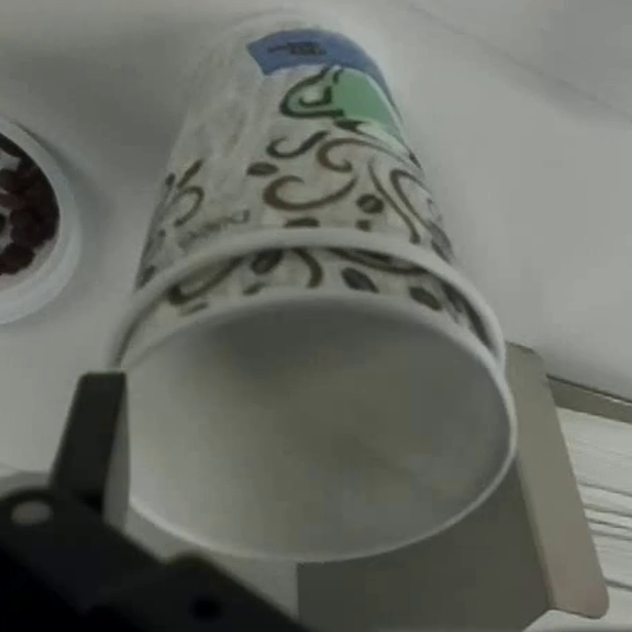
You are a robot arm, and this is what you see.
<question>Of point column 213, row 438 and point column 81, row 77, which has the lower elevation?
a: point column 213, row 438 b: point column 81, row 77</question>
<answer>b: point column 81, row 77</answer>
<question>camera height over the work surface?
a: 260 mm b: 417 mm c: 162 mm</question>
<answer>a: 260 mm</answer>
